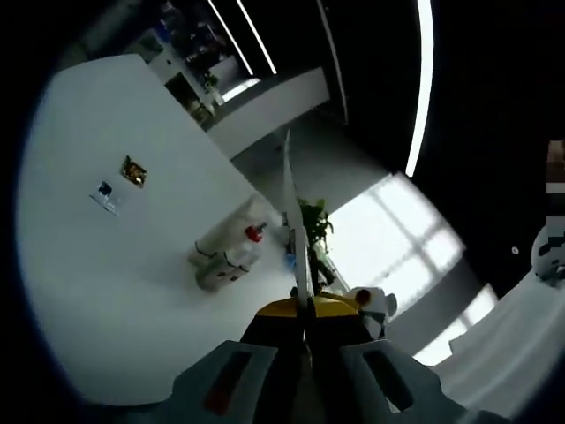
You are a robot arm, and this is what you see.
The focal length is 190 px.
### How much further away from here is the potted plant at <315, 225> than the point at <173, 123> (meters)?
0.65 m.

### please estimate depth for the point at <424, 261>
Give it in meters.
2.12 m.

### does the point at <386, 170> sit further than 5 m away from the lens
Nope.

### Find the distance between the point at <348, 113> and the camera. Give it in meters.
3.04 m.

